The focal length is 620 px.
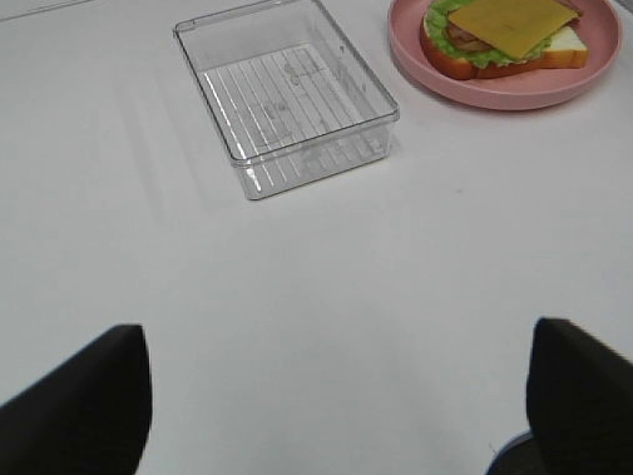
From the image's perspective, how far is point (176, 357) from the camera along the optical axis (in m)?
0.397

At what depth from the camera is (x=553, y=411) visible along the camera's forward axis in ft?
0.360

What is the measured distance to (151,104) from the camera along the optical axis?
0.550 meters

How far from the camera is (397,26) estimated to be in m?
0.580

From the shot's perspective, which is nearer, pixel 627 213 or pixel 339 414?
pixel 339 414

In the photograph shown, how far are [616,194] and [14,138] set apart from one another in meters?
0.487

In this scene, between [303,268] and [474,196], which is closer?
[303,268]

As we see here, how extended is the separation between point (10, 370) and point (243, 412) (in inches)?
5.92

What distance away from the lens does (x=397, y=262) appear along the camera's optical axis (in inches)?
17.02

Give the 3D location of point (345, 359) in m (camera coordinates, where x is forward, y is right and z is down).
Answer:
(0.389, 0.018, 0.075)

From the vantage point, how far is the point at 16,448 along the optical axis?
3.11 inches

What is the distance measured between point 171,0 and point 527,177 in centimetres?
41.8

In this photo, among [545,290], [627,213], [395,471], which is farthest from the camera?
[627,213]

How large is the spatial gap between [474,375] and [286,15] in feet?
1.210

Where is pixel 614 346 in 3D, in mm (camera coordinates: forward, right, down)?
(385, 185, 67)

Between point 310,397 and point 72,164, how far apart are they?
281 millimetres

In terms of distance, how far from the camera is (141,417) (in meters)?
0.118

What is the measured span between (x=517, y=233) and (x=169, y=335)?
250 millimetres

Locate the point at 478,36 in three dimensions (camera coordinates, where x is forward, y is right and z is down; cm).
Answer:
(53.5, 14.3, -17.7)

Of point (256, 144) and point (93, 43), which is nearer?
point (256, 144)

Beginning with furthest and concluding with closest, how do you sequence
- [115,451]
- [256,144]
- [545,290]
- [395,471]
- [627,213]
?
[256,144] > [627,213] > [545,290] > [395,471] > [115,451]

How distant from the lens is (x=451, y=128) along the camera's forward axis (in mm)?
513

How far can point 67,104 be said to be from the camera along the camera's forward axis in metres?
0.556
